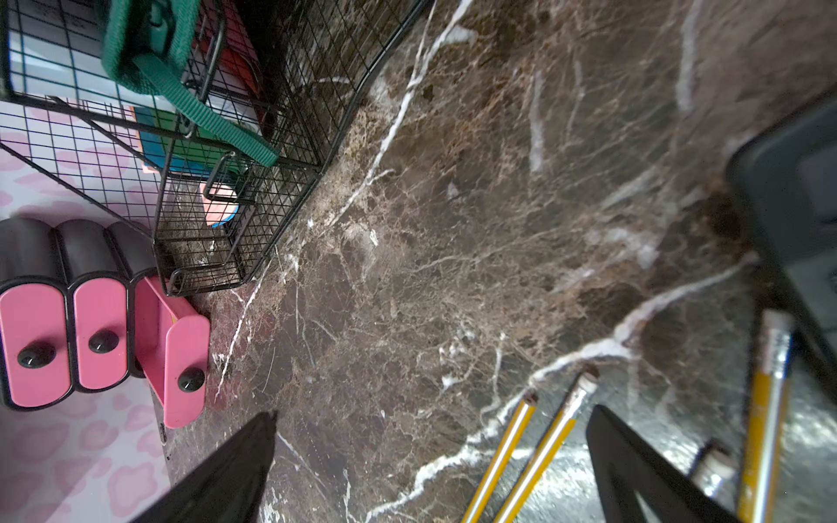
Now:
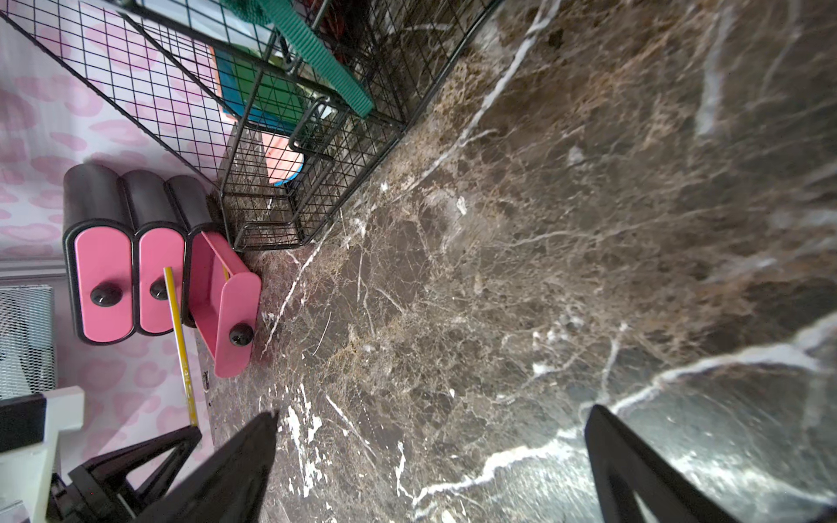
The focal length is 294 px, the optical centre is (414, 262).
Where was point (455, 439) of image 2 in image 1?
[390, 458]
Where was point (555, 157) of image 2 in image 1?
[438, 192]
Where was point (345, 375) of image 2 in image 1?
[292, 409]
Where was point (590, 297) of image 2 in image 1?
[476, 312]
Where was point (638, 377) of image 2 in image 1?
[518, 379]
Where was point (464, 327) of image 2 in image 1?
[386, 349]
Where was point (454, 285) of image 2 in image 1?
[374, 311]
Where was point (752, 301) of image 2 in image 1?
[584, 305]
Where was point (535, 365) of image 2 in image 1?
[444, 378]
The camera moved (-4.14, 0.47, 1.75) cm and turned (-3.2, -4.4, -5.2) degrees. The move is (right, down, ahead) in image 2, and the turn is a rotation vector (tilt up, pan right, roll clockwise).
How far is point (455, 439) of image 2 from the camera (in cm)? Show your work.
In image 1: (390, 458)
Lens distortion: small, but non-square pixels can throw off triangulation
Estimated depth ≈ 20.5 cm
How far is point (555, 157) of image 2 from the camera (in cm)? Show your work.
In image 1: (438, 192)
Lens distortion: small
With the camera's turn undone = (438, 192) rotated by (3.2, 4.4, 5.2) degrees = (469, 177)
Parallax in x = 469 - 555 = -86 px
Pixels from centre = 469 - 414 = 55 px
Depth = (focal length * move right - pixels from centre * move ahead) / parallax = (294 * (-4.14) - 55 * 1.75) / (-86) = (-1217.16 - 96.25) / (-86) = -1313.41 / (-86) = 15.3 cm
